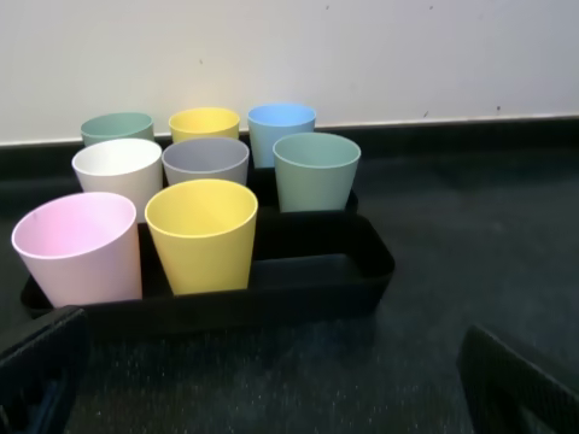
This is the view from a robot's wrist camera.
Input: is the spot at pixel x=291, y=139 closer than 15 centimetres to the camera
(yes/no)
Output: No.
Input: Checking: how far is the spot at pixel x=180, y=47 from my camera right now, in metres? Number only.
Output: 0.418
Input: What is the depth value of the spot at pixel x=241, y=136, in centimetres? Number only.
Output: 46.7
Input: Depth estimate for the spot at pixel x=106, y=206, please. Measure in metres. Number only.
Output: 0.263
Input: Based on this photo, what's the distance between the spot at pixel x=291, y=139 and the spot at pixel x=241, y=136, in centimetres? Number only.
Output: 12.6
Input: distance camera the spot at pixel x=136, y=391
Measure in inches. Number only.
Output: 9.3
